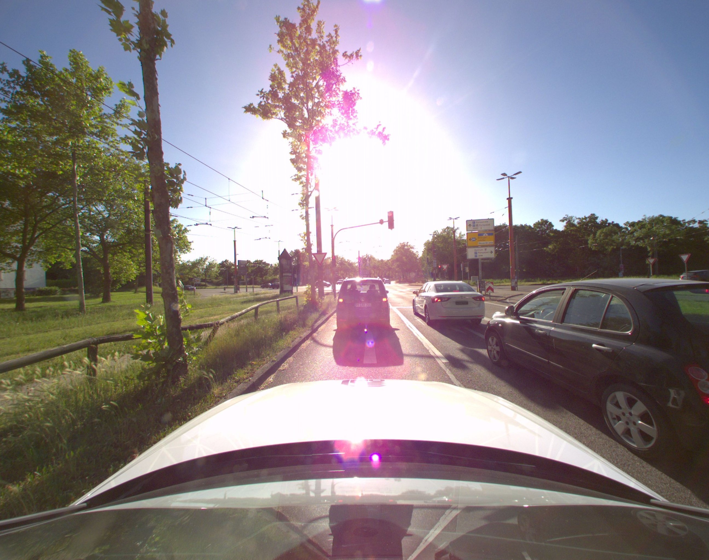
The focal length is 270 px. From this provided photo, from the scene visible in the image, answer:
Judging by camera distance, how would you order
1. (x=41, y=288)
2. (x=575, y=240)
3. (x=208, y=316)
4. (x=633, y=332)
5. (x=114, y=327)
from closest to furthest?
(x=633, y=332), (x=114, y=327), (x=208, y=316), (x=41, y=288), (x=575, y=240)

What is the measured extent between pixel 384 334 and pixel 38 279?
58033mm

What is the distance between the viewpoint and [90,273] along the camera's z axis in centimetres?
3608

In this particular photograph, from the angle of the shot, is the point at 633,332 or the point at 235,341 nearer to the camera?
the point at 633,332

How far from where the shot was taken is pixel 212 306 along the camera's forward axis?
1751cm

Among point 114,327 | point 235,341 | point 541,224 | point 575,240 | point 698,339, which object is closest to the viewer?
point 698,339

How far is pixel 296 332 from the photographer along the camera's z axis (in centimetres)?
702

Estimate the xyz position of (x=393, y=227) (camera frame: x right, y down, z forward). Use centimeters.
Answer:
(218, -321, 1695)

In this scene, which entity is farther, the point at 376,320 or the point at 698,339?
the point at 376,320

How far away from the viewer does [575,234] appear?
2396 inches

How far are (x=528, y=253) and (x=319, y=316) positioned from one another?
208 feet

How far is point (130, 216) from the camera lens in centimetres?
2148

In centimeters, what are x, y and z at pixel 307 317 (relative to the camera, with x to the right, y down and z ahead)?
(-188, 137, 951)

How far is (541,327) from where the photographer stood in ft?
11.5

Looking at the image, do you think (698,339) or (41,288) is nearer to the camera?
(698,339)

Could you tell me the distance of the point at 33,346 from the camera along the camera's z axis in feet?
20.8

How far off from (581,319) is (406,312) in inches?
352

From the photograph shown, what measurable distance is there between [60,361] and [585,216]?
84938 millimetres

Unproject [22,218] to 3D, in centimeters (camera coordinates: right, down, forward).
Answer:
(-2882, -503, 2271)

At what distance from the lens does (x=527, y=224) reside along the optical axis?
6884 centimetres

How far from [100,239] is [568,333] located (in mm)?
36428

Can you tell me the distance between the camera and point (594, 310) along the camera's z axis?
122 inches

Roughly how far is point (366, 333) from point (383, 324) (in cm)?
96
